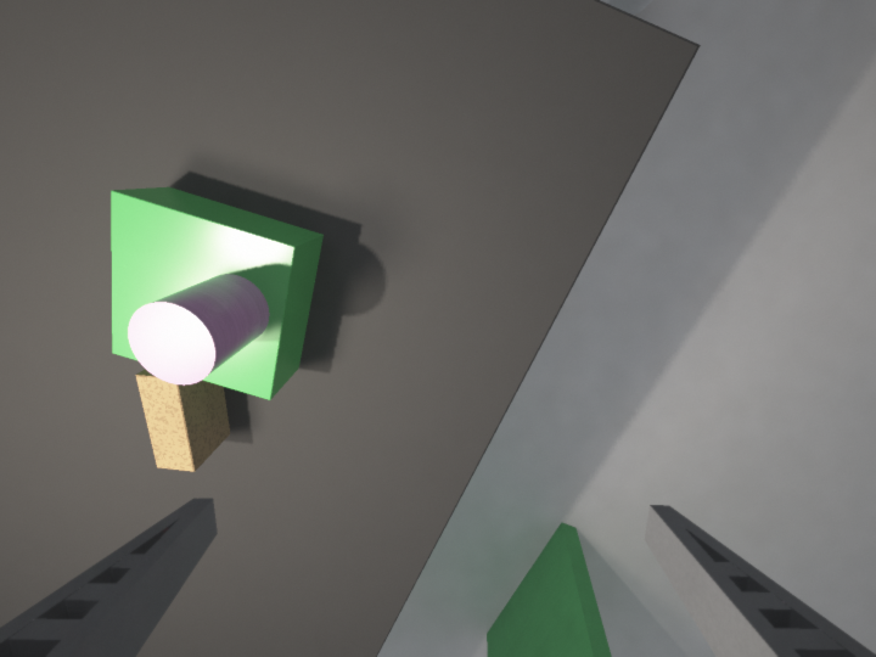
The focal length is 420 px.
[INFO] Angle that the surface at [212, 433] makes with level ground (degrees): 90
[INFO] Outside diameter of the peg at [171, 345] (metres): 0.049
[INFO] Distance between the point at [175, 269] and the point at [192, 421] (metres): 0.127
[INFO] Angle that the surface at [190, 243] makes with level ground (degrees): 0
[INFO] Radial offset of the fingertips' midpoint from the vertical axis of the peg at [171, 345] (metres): 0.155
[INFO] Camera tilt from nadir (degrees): 22
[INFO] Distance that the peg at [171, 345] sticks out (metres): 0.063
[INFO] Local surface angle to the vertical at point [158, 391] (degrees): 90
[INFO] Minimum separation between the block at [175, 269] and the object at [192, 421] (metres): 0.005
